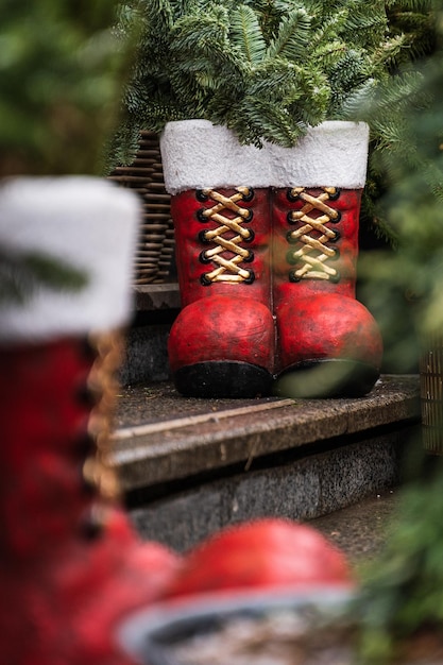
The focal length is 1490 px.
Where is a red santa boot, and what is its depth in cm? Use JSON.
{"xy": [220, 262], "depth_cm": 236.5}
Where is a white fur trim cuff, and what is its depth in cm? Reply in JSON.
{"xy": [267, 163], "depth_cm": 237.5}
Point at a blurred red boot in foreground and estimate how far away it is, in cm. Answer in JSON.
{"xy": [262, 561], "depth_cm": 149.8}
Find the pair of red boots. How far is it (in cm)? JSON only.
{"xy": [268, 265], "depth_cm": 240.9}
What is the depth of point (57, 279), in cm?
147.3
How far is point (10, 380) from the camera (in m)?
1.498
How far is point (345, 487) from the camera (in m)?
2.297
